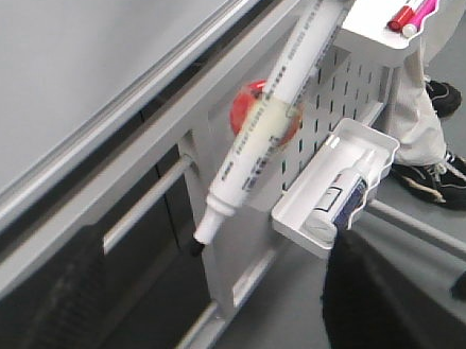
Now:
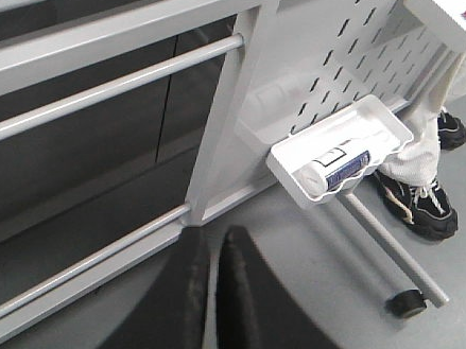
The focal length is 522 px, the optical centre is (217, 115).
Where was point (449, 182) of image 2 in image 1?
[461, 147]
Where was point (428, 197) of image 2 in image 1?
[448, 171]
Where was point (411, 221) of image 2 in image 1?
[442, 199]
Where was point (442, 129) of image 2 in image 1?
[434, 98]
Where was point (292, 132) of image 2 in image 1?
[284, 188]
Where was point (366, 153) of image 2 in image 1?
[361, 180]
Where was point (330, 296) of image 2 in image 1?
hidden
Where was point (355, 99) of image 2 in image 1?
[330, 129]
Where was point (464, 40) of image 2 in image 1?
[397, 54]
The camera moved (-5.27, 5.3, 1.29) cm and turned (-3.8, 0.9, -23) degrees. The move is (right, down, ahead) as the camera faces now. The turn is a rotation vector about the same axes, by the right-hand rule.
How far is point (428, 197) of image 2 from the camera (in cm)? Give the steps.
In image 1: (448, 171)
Lens distortion: small
With the camera's turn undone = (448, 171) rotated by (3.8, -0.9, 23) degrees = (403, 219)
Shift in x = 403 - 428 = -25 px
Pixels from centre = 403 - 217 = 186 px
Depth = (focal length * move right - pixels from centre * move ahead) / shift = (522 * (-5.27) - 186 * 1.29) / (-25) = (-2750.94 - 239.94) / (-25) = -2990.88 / (-25) = 119.6 cm
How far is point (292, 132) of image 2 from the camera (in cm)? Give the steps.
In image 1: (284, 188)
Lens distortion: small
With the camera's turn undone = (284, 188) rotated by (3.8, -0.9, 23) degrees = (249, 172)
Shift in x = 249 - 292 = -43 px
Pixels from centre = 249 - 217 = 32 px
Depth = (focal length * move right - pixels from centre * move ahead) / shift = (522 * (-5.27) - 32 * 1.29) / (-43) = (-2750.94 - 41.28) / (-43) = -2792.22 / (-43) = 64.9 cm
